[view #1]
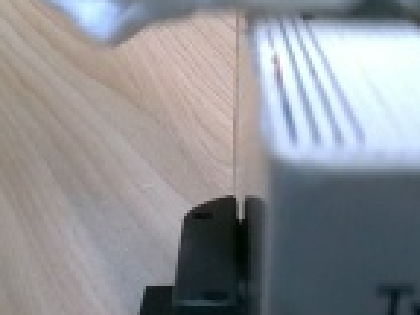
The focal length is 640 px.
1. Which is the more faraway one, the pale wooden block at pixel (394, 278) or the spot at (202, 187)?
the spot at (202, 187)
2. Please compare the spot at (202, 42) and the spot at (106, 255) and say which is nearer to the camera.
the spot at (106, 255)
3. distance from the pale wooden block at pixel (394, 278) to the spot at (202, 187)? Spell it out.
twenty-four centimetres
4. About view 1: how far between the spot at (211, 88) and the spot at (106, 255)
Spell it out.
thirteen centimetres
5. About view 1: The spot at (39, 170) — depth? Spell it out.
twenty-six centimetres
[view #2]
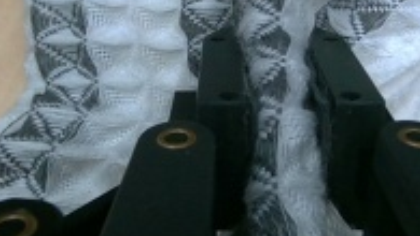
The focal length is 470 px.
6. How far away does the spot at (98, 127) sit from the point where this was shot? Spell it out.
eleven centimetres
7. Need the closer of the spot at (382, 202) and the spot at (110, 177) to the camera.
the spot at (382, 202)
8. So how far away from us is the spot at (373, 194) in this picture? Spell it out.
eight centimetres
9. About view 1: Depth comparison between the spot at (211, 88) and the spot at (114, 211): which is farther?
the spot at (211, 88)
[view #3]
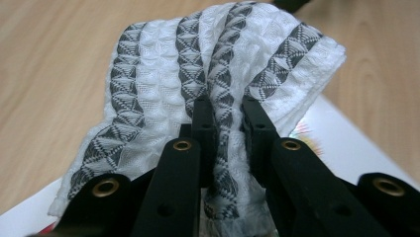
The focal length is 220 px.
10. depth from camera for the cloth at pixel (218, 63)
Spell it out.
ten centimetres
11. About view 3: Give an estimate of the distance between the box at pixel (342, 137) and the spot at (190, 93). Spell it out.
nine centimetres
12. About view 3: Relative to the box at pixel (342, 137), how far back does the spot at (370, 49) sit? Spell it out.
three centimetres
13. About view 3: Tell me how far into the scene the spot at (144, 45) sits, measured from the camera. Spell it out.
thirteen centimetres
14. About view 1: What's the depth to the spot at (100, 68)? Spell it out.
thirty-three centimetres
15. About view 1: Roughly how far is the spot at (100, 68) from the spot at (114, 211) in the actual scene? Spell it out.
ten centimetres
